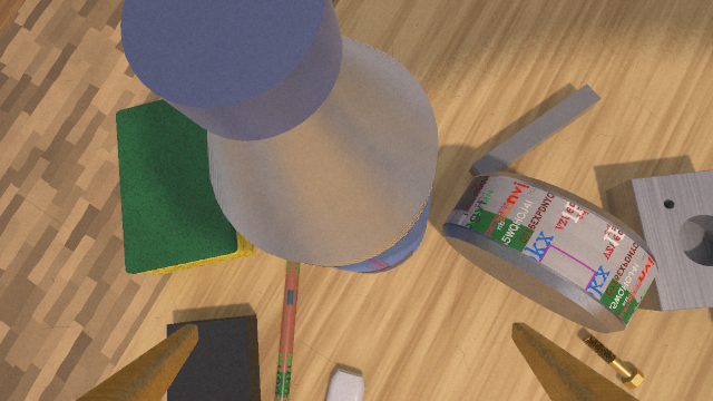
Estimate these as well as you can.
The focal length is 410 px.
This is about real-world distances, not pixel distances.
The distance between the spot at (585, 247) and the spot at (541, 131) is 0.098 m.
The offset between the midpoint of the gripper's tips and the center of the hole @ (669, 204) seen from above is 0.143 m.
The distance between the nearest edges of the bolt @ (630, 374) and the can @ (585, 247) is 0.018 m.
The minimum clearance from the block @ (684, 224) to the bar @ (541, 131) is 0.042 m.
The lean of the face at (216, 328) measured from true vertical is 90°.
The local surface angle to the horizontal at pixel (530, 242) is 16°.
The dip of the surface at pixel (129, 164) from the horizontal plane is 0°.
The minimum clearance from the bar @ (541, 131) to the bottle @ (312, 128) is 0.031 m.
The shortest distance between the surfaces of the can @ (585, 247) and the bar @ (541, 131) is 0.010 m.
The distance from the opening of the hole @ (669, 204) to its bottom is 0.006 m.
